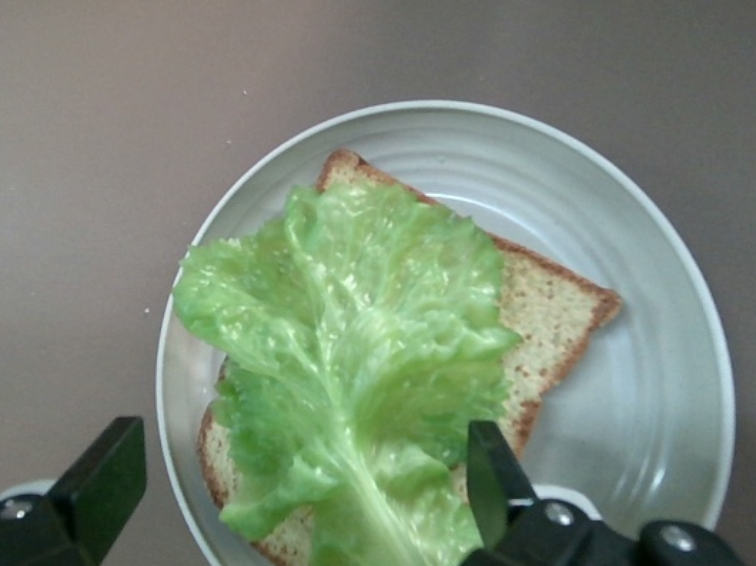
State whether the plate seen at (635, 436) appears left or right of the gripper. right
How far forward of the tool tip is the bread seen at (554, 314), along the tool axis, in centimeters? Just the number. 2
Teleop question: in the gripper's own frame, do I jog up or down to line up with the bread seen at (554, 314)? up
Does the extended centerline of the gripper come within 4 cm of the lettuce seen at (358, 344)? yep
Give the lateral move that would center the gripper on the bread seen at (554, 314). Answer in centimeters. 8 to the right
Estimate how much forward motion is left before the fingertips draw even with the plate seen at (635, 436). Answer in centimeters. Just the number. 1
